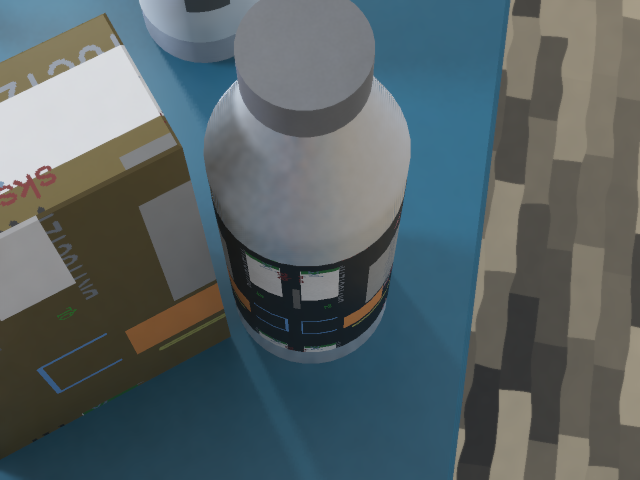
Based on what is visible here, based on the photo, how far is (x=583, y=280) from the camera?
1302 millimetres

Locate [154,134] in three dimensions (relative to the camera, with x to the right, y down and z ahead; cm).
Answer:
(-3.6, -2.3, 26.6)

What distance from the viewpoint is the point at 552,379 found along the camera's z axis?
1.265 m

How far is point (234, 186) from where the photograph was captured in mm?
292

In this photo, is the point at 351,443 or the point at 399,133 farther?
the point at 351,443

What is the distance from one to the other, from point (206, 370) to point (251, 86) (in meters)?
0.169

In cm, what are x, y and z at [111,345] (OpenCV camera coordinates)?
(-6.0, 3.1, 35.4)

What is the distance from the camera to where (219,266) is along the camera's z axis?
417 millimetres

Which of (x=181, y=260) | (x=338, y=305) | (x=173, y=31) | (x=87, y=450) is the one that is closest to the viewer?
(x=181, y=260)

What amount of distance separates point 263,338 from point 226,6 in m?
0.113

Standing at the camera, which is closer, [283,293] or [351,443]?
[283,293]

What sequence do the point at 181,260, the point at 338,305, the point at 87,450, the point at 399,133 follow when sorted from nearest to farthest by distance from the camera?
the point at 399,133, the point at 181,260, the point at 338,305, the point at 87,450

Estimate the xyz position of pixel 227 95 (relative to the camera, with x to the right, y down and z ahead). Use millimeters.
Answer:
(-22, -35, 295)

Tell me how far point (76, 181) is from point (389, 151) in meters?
0.075

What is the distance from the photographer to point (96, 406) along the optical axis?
1.304 feet

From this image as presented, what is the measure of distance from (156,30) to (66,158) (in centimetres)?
18.1

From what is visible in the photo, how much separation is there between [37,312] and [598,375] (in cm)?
103.5

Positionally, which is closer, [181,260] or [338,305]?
[181,260]

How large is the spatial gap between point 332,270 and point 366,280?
0.083 feet

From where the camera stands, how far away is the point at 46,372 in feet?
1.131

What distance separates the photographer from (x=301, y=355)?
1.298ft

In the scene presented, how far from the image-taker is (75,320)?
0.322m

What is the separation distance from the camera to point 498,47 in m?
0.446
